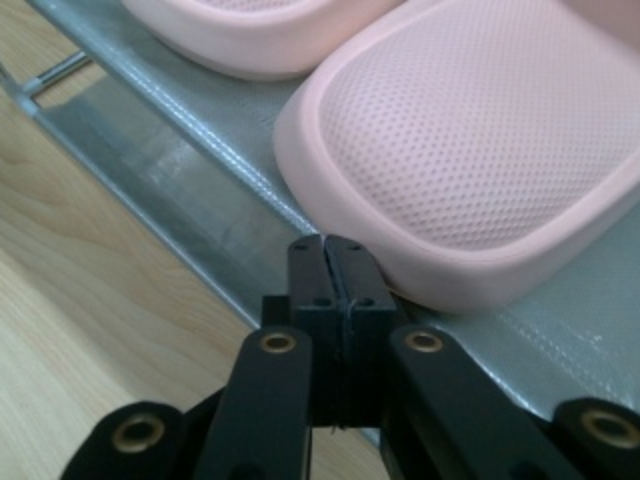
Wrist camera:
What's the camera depth reading for point (201, 399)?
About 27.7 cm.
What's the camera's distance to point (177, 403)?
About 27.4 cm.
What's the distance from my viewpoint to point (129, 39)?
About 14.4 cm.
the depth at point (7, 27)?
About 37.2 cm.
Tell me the distance from the viewpoint to point (221, 245).
About 31.9 cm.
